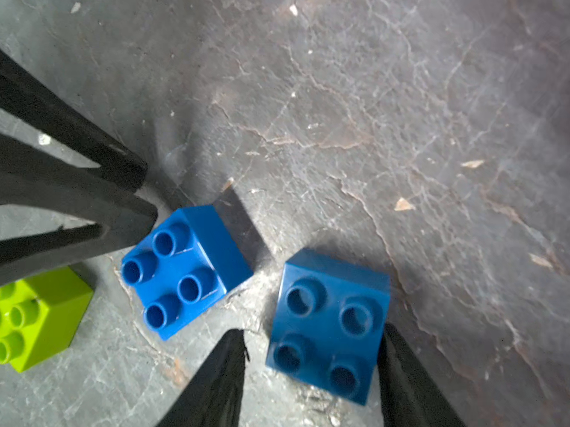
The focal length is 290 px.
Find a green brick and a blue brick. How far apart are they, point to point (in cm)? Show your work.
Green brick: pixel (29, 315), depth: about 11.3 cm
Blue brick: pixel (186, 265), depth: about 9.7 cm
Difference in the image plane: about 7.2 cm
Depth difference = 11.3 - 9.7 = 1.6 cm
Straight-line distance = sqrt(difference in the image plane^2 + depth difference^2) = sqrt(7.2^2 + 1.6^2) = 7.4 cm
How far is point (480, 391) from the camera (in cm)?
9.1
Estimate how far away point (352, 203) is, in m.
0.102
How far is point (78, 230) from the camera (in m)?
0.094
